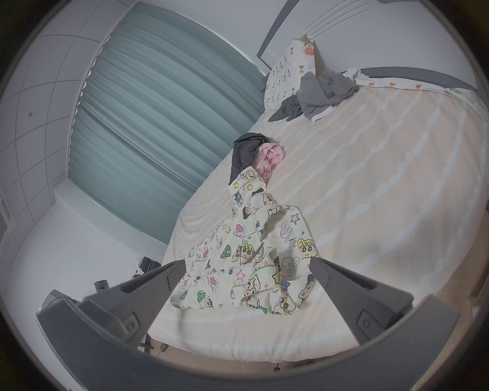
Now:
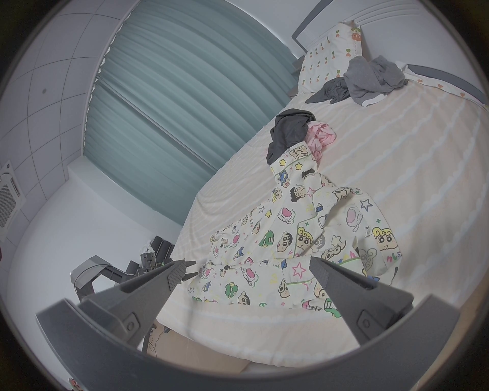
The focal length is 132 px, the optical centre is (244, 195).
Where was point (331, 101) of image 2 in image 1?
[287, 119]
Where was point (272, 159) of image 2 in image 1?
[231, 181]
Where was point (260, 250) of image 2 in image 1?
[221, 261]
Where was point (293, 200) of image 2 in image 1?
[244, 217]
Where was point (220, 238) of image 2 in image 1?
[195, 253]
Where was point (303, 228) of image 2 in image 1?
[246, 242]
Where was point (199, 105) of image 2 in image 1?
[176, 128]
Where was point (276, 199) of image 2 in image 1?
[233, 217]
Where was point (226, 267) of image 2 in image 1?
[197, 278]
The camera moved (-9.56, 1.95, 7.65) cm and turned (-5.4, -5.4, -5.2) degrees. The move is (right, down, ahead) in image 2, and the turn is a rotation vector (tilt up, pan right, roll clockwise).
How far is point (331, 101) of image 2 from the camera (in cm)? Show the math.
In image 1: (287, 119)
Lens distortion: too large to triangulate
Depth ~ 46.9 cm
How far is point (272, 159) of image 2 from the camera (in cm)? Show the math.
In image 1: (231, 181)
Lens distortion: small
Corrected for the turn = (231, 181) rotated by (5.4, 5.4, 5.2) degrees = (245, 168)
Shift in x = 245 - 272 = -27 px
Pixels from centre = 245 - 244 = 1 px
Depth = (focal length * move right - pixels from centre * move ahead) / shift = (132 * (-9.56) - 1 * 7.65) / (-27) = (-1261.92 - 7.65) / (-27) = -1269.57 / (-27) = 47.0 cm
